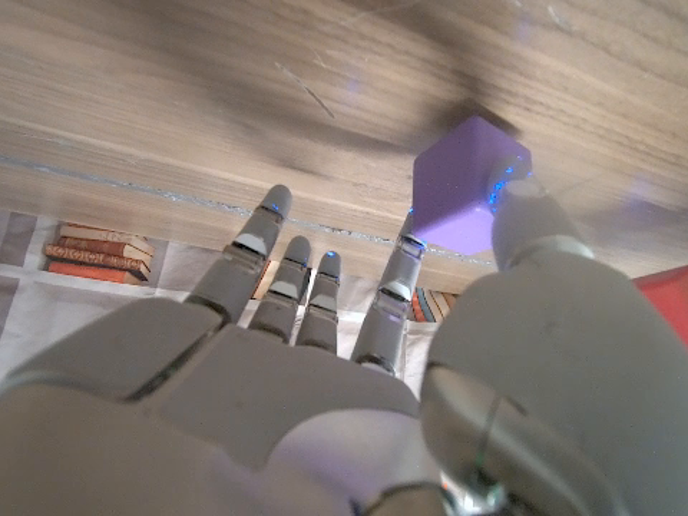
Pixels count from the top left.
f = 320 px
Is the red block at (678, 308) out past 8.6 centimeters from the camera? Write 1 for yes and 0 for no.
1

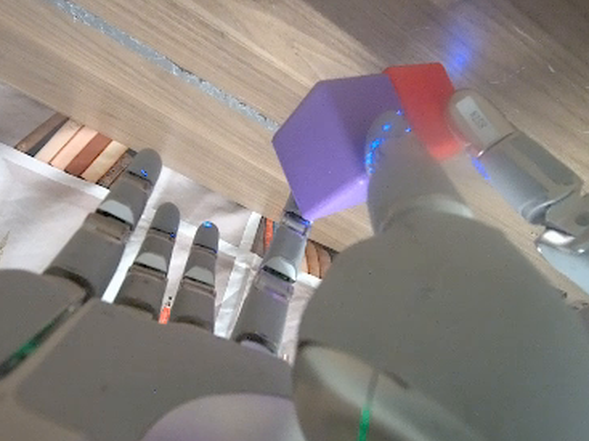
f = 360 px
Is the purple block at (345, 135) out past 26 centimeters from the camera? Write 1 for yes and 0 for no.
0

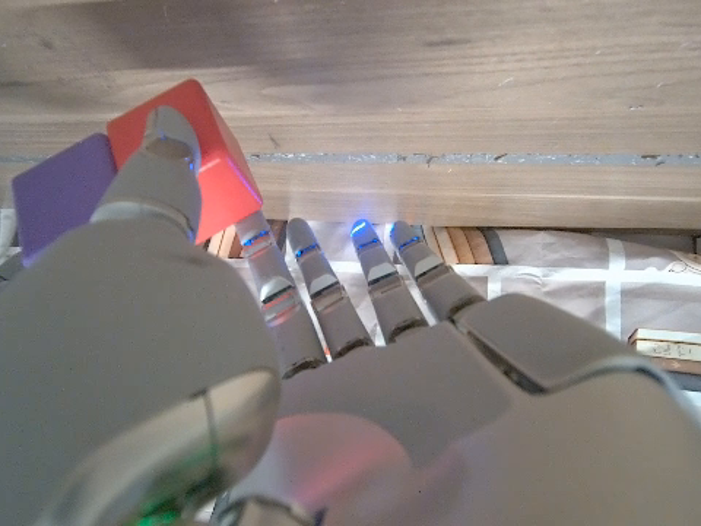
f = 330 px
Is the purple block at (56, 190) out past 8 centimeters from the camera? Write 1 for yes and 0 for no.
1

